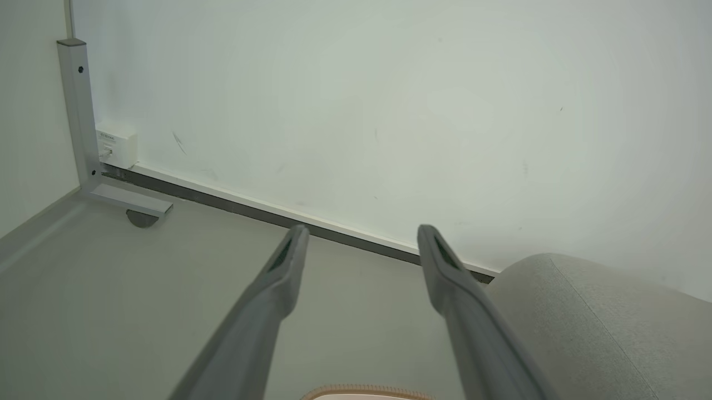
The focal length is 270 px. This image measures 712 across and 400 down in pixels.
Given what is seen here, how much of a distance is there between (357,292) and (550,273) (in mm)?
466

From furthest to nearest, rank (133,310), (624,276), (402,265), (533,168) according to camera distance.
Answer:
(402,265)
(533,168)
(624,276)
(133,310)

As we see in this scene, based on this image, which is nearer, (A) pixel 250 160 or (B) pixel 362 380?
(B) pixel 362 380

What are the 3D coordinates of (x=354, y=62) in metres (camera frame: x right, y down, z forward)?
(-0.004, -0.336, 0.601)

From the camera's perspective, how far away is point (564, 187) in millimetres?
782

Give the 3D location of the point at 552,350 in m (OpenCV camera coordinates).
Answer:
(0.373, 0.263, 0.499)

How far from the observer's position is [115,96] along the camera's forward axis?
633 millimetres

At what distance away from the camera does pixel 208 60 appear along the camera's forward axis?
1.948ft

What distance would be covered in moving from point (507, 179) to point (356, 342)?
1.987 feet

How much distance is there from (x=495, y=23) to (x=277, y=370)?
0.843m

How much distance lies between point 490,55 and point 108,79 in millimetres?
886

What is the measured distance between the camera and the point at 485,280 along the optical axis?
990 millimetres

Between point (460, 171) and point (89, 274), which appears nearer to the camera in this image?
point (89, 274)

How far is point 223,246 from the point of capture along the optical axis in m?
0.709

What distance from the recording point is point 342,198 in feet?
2.629

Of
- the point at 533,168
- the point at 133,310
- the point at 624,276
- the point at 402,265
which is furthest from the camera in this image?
the point at 402,265

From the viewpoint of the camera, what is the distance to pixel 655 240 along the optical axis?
90.2cm

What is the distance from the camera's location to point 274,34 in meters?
0.568

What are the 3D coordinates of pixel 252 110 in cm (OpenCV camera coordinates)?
(-25.4, -25.0, 65.7)

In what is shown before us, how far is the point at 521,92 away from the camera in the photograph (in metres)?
0.637

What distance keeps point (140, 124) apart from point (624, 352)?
1124mm

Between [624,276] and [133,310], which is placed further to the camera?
[624,276]

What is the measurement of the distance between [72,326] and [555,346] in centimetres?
87.9
